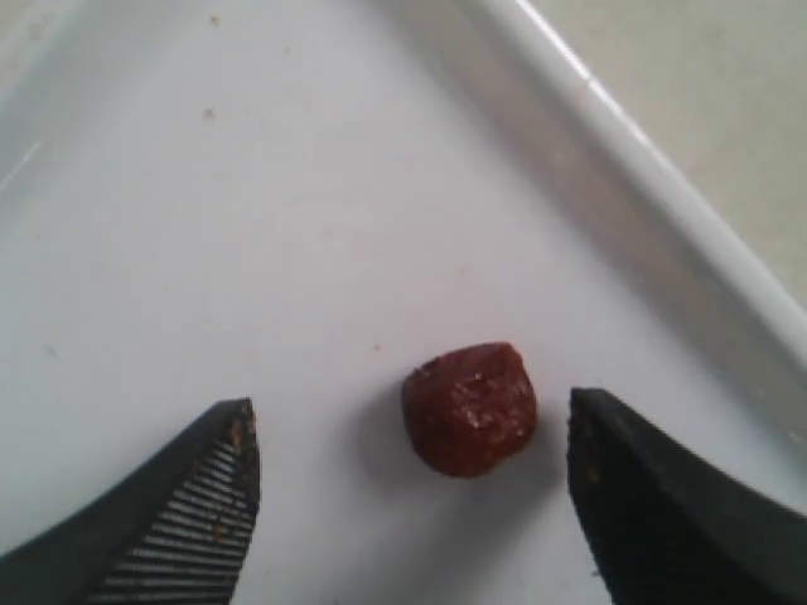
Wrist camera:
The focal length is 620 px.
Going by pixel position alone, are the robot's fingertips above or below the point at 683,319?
below
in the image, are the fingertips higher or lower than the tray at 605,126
lower
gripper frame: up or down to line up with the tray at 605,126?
up
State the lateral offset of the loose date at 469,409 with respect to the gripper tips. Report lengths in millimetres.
right by 11
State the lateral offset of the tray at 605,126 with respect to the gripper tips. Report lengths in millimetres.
right by 36
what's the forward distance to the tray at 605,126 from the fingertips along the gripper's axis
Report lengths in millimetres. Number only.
17
